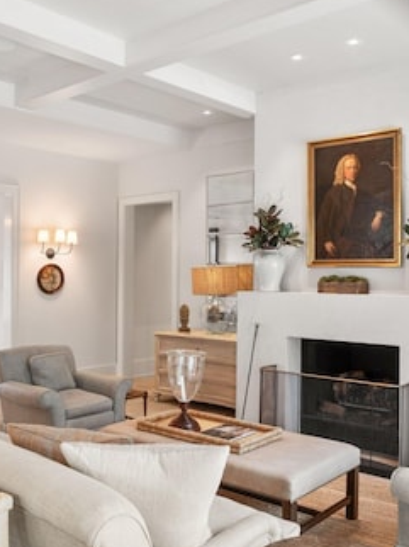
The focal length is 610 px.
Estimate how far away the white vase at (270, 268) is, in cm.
501.6
